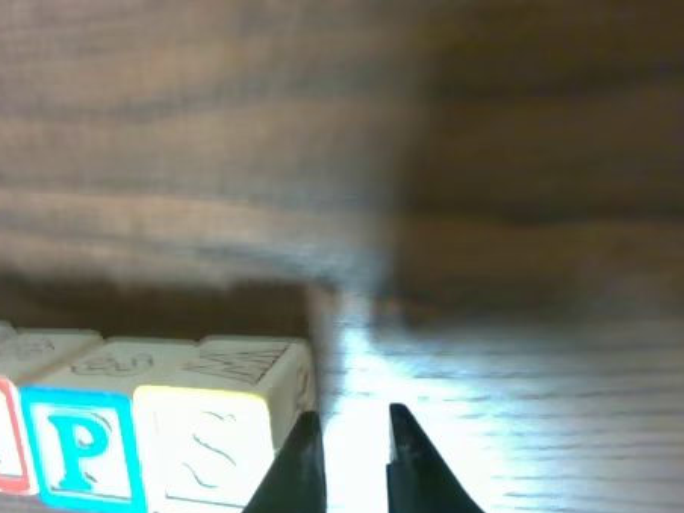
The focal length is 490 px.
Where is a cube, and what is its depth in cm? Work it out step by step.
Pixel: (77, 410)
Edge pixels: (93, 512), (112, 339)
Apparent span = √((112 - 93)² + (512 - 339)²) = 174 px
True span ≈ 4.1 cm
Distance = focal length · true span / apparent span = 490 · 4.1 / 174 = 11.5 cm
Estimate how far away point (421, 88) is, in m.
0.104
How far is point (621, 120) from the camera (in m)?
0.096
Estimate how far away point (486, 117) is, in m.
0.102
